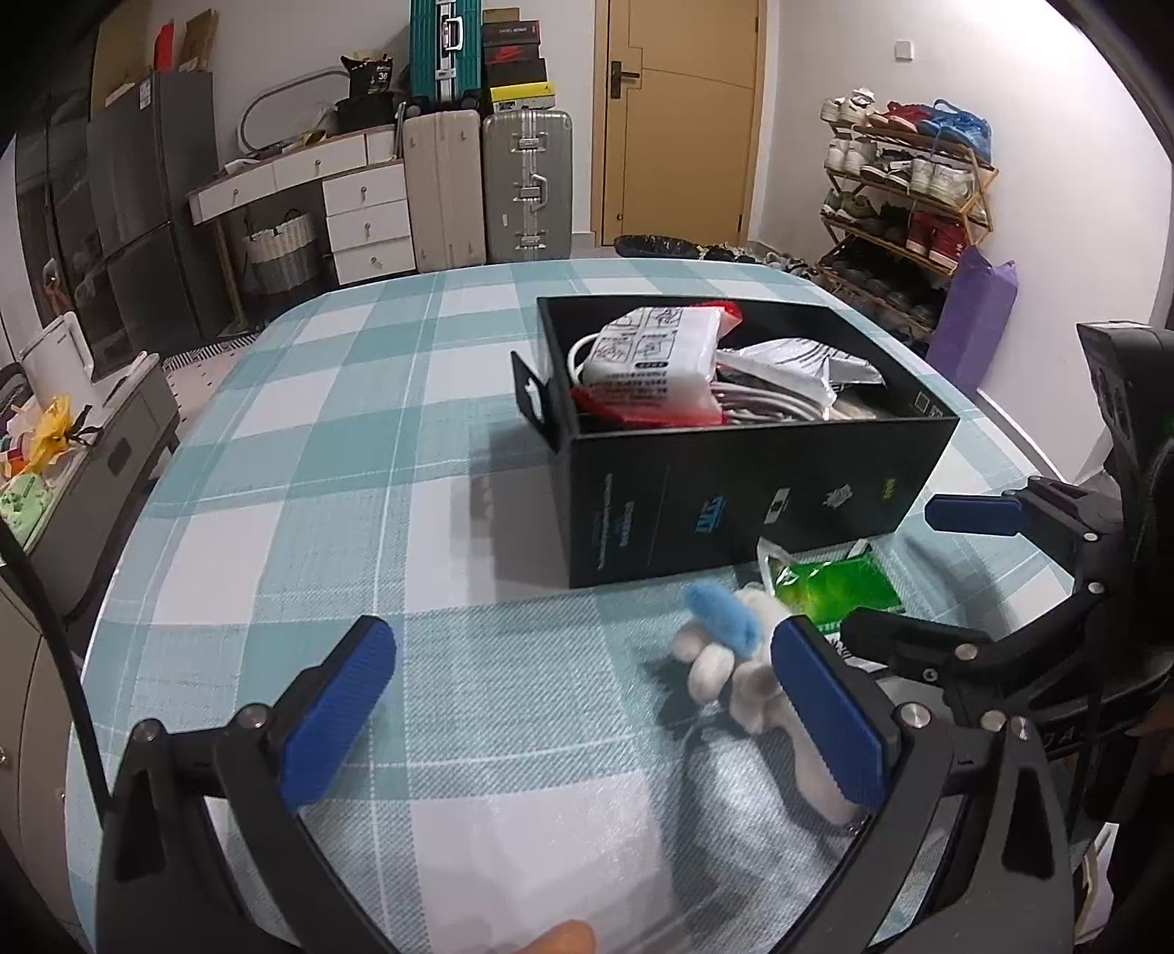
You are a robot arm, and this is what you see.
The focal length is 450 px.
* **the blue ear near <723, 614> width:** 0.5 inches
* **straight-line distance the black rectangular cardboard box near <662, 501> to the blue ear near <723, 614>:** 1.7 inches
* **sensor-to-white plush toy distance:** 4.7 inches
